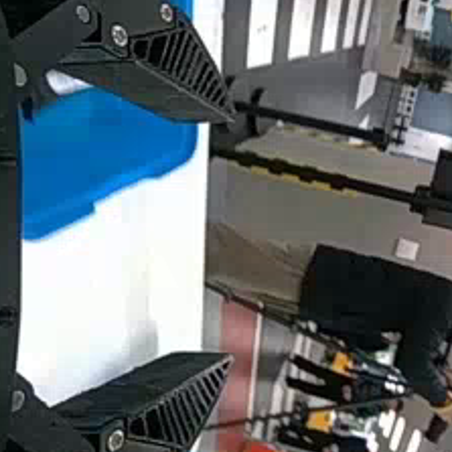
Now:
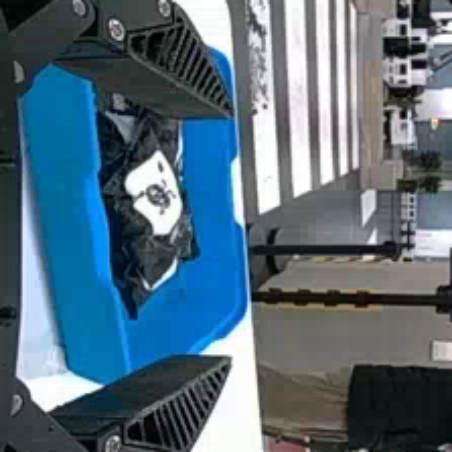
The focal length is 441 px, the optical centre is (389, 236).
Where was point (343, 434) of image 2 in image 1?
[295, 306]
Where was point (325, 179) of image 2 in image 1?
[325, 47]
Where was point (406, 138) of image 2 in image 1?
[421, 25]
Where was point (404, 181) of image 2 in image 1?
[408, 72]
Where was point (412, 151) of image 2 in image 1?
[425, 40]
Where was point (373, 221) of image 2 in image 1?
[368, 107]
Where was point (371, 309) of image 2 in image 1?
[346, 193]
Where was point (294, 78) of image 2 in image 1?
out of view
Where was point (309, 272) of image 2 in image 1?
[289, 143]
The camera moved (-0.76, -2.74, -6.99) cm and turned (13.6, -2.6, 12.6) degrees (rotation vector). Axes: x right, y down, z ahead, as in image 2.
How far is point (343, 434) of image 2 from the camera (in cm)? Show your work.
Match in image 1: (295, 306)
Lens distortion: small
With the camera's turn undone = (295, 306) rotated by (-13.6, 2.6, -12.6) degrees = (340, 436)
Shift in x = 340 - 343 = -3 px, too small to triangulate
Depth by eye ≈ 168.5 cm
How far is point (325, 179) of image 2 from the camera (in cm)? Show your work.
Match in image 1: (325, 47)
Lens distortion: small
With the camera's turn undone = (325, 47) rotated by (-13.6, 2.6, -12.6) degrees = (323, 176)
Shift in y = 176 - 179 = -3 px, too small to triangulate
Depth by eye ≈ 452.6 cm
